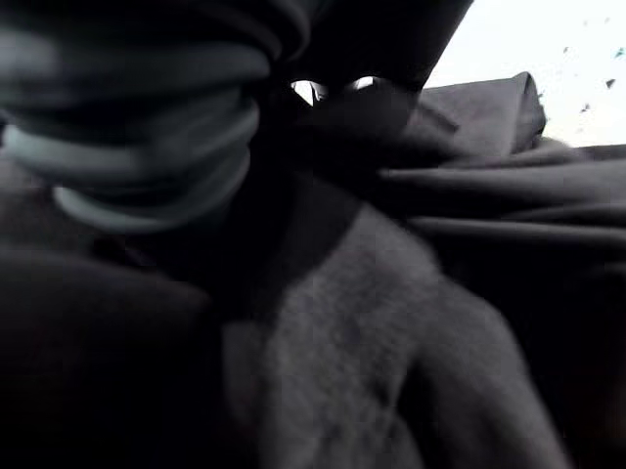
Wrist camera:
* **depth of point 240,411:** 0.06 m.
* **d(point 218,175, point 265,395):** 0.04 m.
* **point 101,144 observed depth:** 0.05 m.
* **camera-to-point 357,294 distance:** 0.06 m.
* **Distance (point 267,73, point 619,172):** 0.08 m.
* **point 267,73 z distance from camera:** 0.06 m.
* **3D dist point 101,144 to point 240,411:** 0.05 m.
